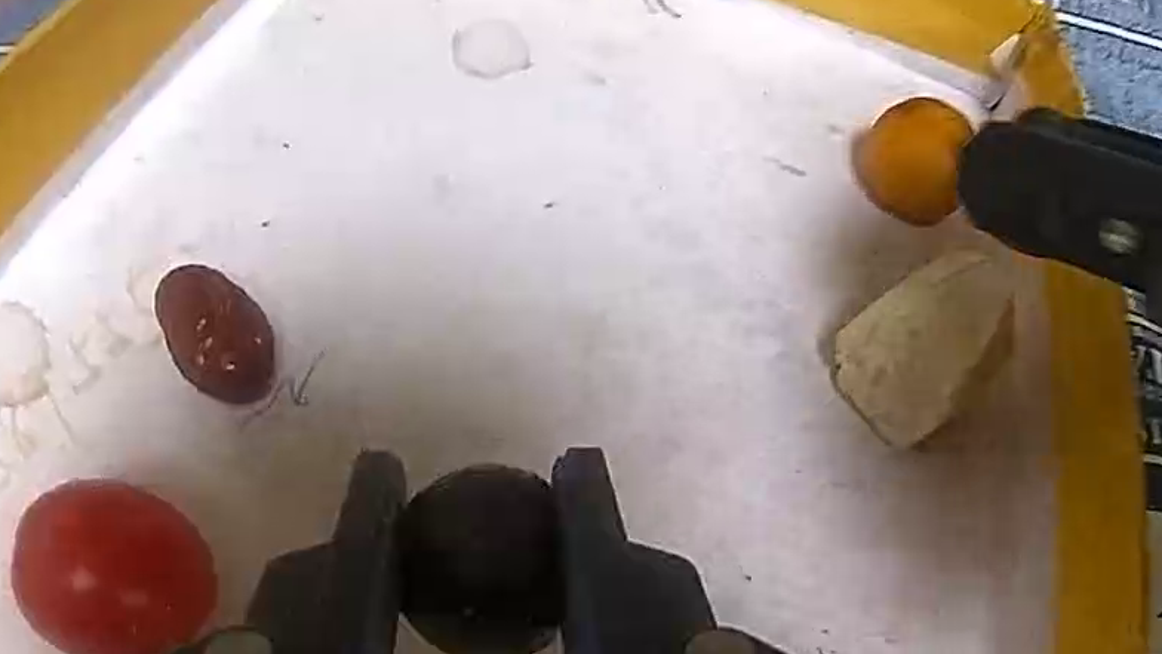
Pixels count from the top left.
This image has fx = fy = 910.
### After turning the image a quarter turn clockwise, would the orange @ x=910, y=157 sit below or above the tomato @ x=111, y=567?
below

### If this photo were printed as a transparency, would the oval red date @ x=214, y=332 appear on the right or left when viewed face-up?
left

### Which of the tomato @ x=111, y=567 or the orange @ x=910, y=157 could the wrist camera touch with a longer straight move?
the orange

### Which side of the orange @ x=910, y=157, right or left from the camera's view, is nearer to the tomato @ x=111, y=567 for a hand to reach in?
left

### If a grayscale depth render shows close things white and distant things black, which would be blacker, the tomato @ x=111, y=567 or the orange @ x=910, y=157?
the orange

